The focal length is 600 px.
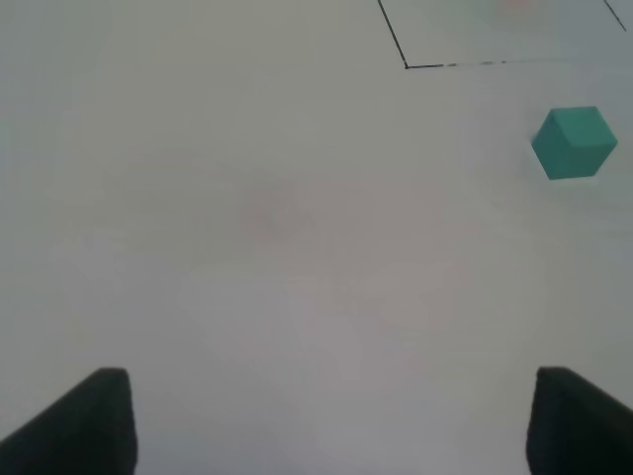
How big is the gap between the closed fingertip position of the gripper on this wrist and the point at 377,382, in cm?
25.0

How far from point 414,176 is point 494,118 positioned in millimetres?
104

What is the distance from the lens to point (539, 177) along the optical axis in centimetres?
48.0

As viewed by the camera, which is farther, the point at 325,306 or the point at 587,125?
the point at 587,125

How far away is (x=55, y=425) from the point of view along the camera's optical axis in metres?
0.095

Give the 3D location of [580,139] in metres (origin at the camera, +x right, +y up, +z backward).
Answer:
(0.195, 0.077, -0.456)

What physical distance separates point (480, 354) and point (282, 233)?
156mm

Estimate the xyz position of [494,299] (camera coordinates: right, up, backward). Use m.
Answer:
(0.117, -0.040, -0.410)

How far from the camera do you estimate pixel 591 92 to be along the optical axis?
54.8 cm

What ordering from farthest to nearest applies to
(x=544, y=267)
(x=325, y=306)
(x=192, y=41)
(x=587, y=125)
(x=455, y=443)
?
(x=192, y=41) > (x=587, y=125) > (x=544, y=267) > (x=325, y=306) > (x=455, y=443)

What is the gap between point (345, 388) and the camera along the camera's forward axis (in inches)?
14.21

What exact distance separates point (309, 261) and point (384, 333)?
72mm

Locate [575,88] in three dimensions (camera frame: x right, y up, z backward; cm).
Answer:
(23.0, 13.8, -54.9)

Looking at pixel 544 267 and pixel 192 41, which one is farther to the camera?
pixel 192 41

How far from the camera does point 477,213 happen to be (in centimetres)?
45.3

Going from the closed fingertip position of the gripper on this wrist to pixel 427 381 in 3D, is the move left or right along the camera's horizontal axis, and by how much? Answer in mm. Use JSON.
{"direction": "right", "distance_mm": 62}

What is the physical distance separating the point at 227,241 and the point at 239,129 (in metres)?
0.110

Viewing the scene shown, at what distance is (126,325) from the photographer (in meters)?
0.370

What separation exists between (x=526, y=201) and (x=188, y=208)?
0.256 meters

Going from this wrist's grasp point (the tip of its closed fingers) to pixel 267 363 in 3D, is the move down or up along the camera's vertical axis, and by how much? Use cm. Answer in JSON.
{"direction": "down", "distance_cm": 4.4}

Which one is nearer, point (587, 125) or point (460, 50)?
point (587, 125)

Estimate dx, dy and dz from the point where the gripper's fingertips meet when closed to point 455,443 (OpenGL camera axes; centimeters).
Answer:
(7.4, -8.7, -22.5)

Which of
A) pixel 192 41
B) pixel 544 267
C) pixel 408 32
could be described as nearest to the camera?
pixel 544 267

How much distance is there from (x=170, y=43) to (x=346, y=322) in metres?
0.305

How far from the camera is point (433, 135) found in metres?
0.498

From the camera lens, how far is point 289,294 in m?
0.396

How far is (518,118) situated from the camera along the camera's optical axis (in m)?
0.519
